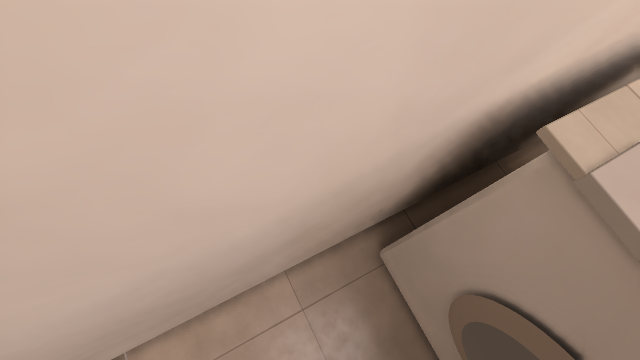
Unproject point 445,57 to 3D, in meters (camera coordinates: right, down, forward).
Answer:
(0.106, -0.104, 0.265)

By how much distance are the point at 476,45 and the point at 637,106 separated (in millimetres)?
395

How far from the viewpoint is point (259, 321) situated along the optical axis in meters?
1.073

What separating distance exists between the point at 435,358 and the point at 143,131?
1.249 meters

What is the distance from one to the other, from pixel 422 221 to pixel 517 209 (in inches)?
30.13

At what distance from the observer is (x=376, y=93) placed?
0.858 feet

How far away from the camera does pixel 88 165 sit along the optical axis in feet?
0.560

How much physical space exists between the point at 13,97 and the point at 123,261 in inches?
9.54

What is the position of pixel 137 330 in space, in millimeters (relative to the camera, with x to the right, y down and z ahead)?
(-427, 352, 732)

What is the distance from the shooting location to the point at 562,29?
1.125ft

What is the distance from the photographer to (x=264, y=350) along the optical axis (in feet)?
3.417

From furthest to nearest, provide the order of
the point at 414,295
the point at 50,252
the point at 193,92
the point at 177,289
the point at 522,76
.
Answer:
the point at 414,295
the point at 177,289
the point at 522,76
the point at 50,252
the point at 193,92

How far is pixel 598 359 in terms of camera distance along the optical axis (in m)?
0.523

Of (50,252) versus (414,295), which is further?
(414,295)

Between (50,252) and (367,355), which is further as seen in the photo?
(367,355)

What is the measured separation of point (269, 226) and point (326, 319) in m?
0.763

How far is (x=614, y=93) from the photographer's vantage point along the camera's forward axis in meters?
0.476

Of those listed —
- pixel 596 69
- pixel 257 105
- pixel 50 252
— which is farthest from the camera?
pixel 596 69

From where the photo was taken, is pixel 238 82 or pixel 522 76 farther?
pixel 522 76

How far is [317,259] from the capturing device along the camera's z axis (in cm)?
118.3

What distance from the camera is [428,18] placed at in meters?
0.204

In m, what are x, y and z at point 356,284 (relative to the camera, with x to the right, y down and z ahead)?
(0.136, 0.389, 1.166)

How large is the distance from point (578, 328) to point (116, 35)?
2.405 ft
